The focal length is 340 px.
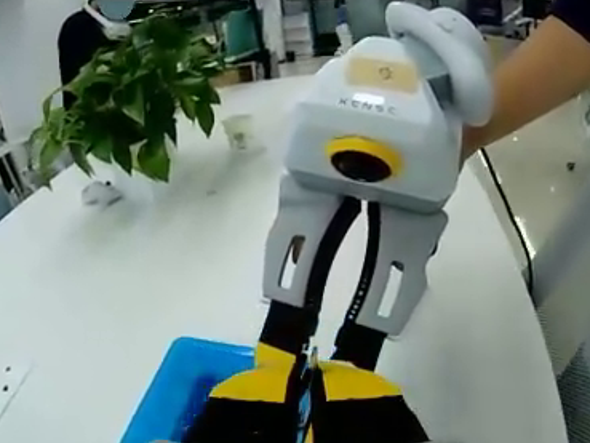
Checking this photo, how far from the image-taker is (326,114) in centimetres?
10.8

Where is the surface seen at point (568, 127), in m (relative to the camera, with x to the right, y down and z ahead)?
(2.959, -0.995, 2.644)

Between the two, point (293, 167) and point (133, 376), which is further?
point (133, 376)

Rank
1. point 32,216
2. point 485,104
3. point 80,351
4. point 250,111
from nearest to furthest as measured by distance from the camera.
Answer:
point 485,104, point 80,351, point 32,216, point 250,111

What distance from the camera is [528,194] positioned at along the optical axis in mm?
1808

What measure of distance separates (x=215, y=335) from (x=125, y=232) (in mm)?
312

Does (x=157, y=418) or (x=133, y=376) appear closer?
(x=157, y=418)

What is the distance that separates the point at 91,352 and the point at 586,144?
366.2cm

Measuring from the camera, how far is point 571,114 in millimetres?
2939

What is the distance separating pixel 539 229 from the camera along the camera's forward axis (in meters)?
1.518

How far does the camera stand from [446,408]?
8.97 inches

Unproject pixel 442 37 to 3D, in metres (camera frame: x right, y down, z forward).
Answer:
(0.054, -0.068, 0.103)

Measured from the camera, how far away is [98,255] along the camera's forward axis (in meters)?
0.493

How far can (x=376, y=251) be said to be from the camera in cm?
15.5

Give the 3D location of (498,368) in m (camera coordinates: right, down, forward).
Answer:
(0.183, 0.136, 0.244)

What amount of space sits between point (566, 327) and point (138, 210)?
70.2 cm

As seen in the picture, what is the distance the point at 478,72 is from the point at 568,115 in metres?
4.441

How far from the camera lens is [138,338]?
1.116 ft

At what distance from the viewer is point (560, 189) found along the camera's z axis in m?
1.772

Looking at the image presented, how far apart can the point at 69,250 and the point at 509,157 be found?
2797 mm

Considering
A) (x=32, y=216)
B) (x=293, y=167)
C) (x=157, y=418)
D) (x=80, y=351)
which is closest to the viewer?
(x=293, y=167)

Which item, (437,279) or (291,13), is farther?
(291,13)

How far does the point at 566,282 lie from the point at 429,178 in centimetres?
29.8
